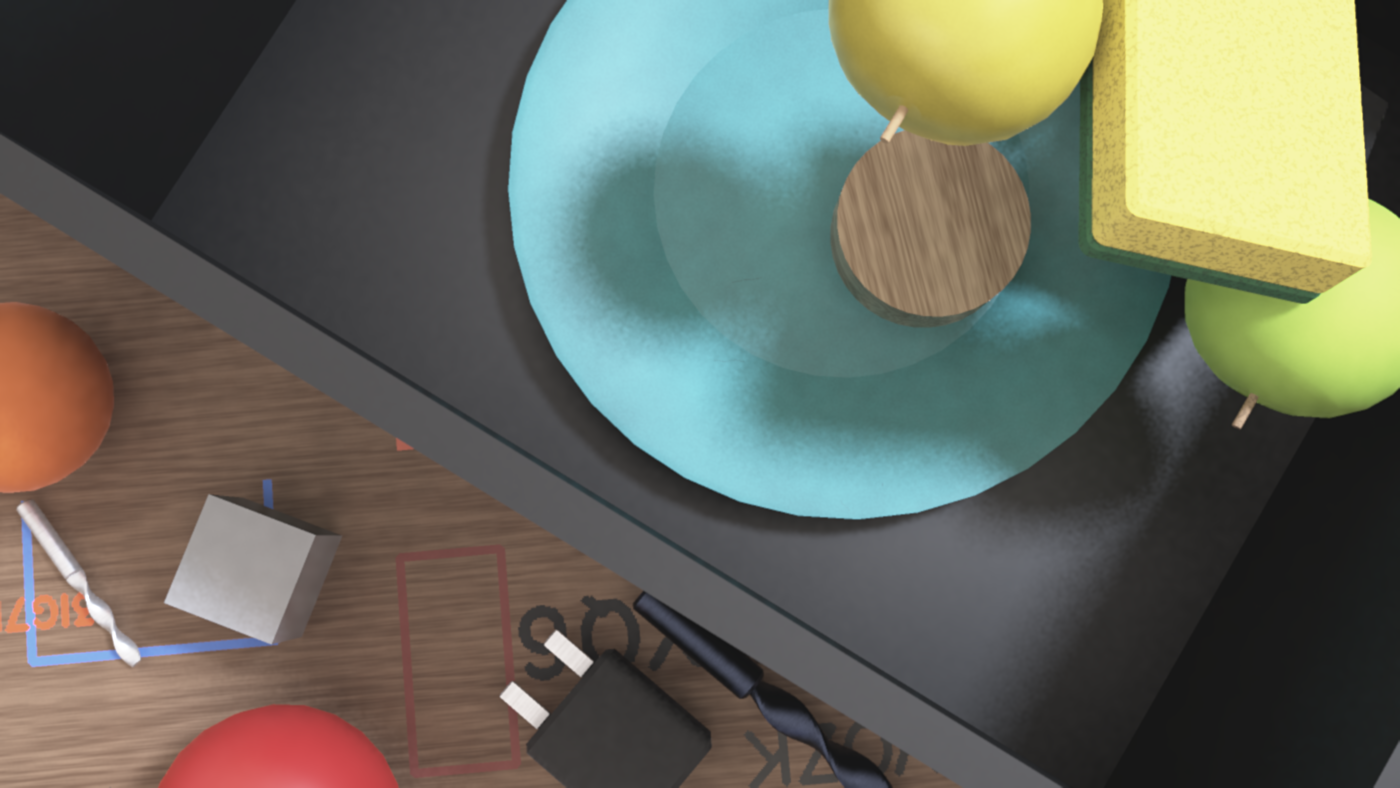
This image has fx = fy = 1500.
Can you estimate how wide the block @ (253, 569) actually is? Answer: 1.8 inches
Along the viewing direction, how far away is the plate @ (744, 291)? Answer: 20.2 inches
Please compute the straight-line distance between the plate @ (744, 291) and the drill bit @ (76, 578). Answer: 9.6 inches
